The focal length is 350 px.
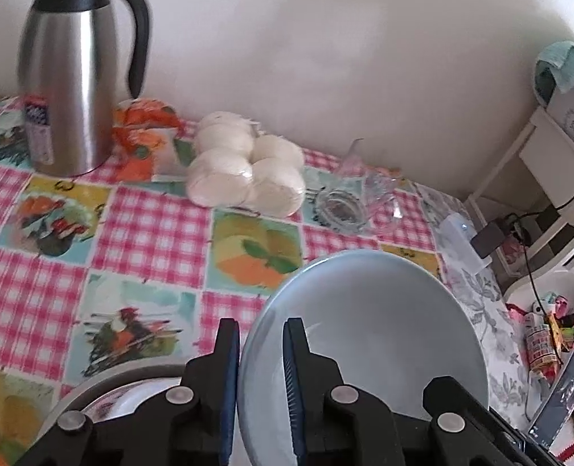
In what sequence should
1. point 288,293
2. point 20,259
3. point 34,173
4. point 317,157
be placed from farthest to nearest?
point 317,157 → point 34,173 → point 20,259 → point 288,293

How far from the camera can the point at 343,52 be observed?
50.2 cm

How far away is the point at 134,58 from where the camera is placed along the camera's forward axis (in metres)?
0.296

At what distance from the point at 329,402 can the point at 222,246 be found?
1.098ft

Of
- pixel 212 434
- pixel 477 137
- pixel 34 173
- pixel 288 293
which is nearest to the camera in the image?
pixel 212 434

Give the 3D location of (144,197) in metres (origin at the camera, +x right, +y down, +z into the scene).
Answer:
(-0.173, -0.044, 0.400)

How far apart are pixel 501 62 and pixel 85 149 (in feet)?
2.296

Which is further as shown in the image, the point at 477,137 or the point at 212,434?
the point at 477,137

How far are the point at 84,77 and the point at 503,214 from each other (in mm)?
907

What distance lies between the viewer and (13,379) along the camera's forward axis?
0.719 feet

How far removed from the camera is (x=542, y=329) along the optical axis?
49.4 cm

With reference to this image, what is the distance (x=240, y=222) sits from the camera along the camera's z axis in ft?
1.413

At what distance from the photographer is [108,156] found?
0.418 metres

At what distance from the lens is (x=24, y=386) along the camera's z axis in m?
0.221

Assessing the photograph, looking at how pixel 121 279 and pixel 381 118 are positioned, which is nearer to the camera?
pixel 121 279

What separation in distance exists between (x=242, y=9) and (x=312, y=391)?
0.512 m

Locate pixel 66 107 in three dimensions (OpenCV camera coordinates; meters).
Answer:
(-0.237, -0.140, 0.309)

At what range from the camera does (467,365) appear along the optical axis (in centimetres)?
14.1

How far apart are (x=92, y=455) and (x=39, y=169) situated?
429 millimetres

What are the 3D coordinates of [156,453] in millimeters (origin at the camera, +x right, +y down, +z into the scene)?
(-25, 44, 56)

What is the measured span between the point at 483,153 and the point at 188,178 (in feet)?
2.057

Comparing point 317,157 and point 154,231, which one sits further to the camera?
point 317,157

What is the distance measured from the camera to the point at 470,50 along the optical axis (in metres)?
0.494
